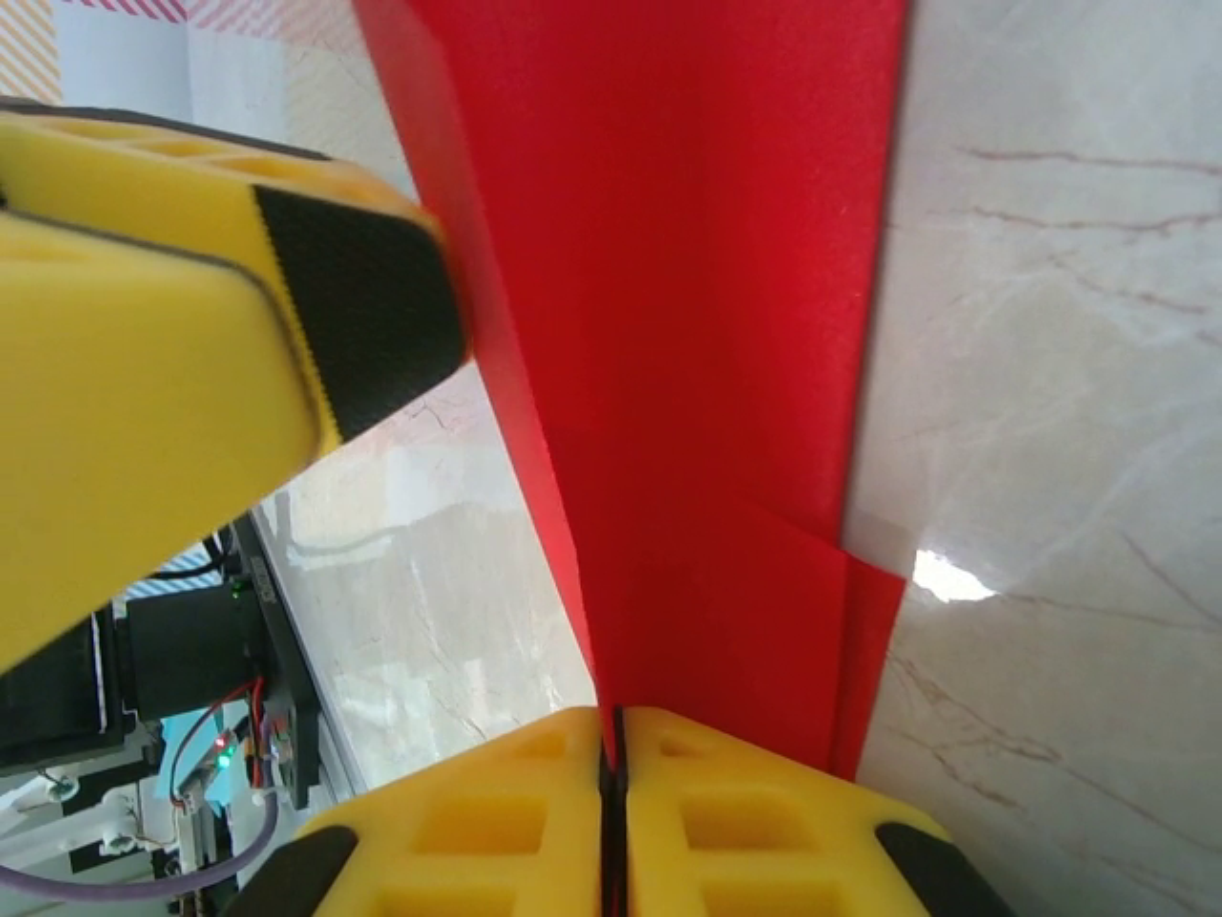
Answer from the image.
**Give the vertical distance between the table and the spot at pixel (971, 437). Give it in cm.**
0.0

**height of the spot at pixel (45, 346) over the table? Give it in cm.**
6.3

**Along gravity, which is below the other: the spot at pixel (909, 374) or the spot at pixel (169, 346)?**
spot at pixel (909, 374)

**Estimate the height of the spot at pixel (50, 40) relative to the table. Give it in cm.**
7.7

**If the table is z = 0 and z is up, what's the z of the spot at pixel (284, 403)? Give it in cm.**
4.9

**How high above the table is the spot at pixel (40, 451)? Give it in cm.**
6.3

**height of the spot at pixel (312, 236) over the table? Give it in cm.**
4.1

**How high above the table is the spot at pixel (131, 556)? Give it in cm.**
5.9

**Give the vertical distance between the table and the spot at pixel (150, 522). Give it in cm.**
5.8

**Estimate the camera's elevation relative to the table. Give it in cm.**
5.9

